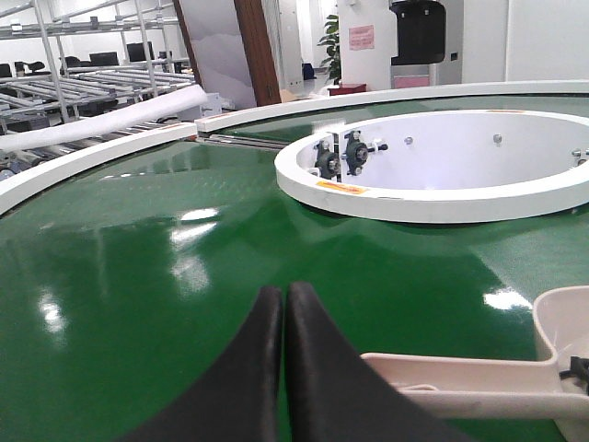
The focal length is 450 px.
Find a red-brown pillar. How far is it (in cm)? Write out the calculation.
Pixel: (258, 47)
Endpoints: (244, 54), (271, 48)
Span in the image = sqrt((271 - 244)**2 + (54 - 48)**2) = 28 px
Actual span ~ 12.0 cm
Depth = focal length * actual span / span in the image = 450 * 12.0 / 28 = 192.9 cm
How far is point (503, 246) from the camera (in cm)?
51.3
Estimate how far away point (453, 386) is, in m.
0.231
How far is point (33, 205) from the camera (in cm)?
86.8
